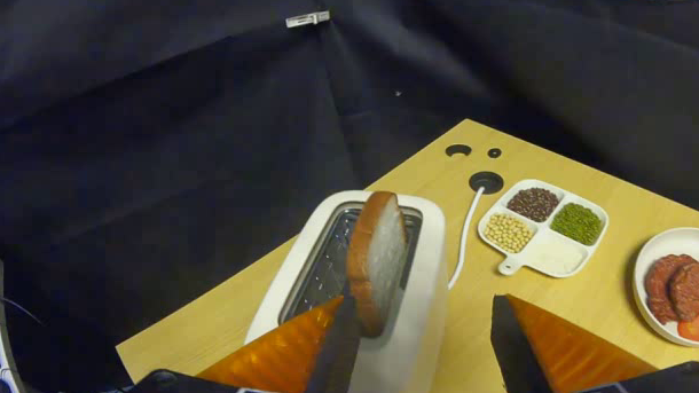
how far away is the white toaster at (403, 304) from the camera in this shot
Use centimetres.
25.4 cm.
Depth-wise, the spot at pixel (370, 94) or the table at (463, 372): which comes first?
The table at (463, 372).
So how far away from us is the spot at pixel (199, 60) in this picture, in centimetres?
70.4 cm.
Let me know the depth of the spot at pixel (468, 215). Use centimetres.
50.0 cm.
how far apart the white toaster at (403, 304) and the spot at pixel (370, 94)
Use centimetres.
76.4 cm.
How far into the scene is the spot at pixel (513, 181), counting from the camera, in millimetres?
549 mm.
